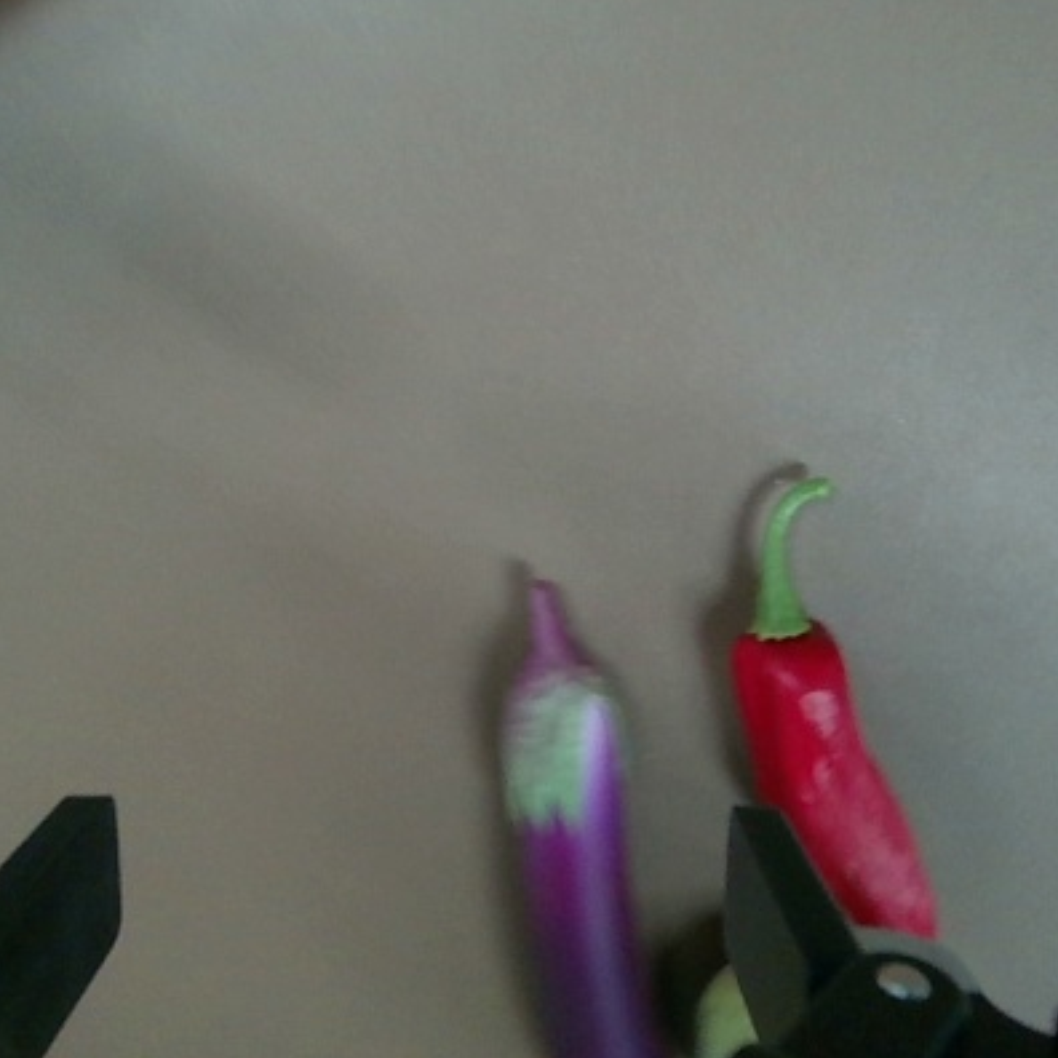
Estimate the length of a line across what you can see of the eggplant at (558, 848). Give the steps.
True size ≈ 3.5 cm
Opposite edges: (518, 854), (627, 839)
Size in the image = sqrt((627 - 518)^2 + (854 - 839)^2) = 110 px
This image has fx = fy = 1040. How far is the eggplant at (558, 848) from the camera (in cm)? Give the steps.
Distance = focal length * true size / size in the image = 1040 * 3.5 / 110 = 33.1 cm
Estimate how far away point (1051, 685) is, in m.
0.35
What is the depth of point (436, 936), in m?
0.38
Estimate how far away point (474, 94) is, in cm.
30.8
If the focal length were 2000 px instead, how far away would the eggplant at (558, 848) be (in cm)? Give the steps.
Distance = focal length * true size / size in the image = 2000 * 3.5 / 110 = 63.6 cm
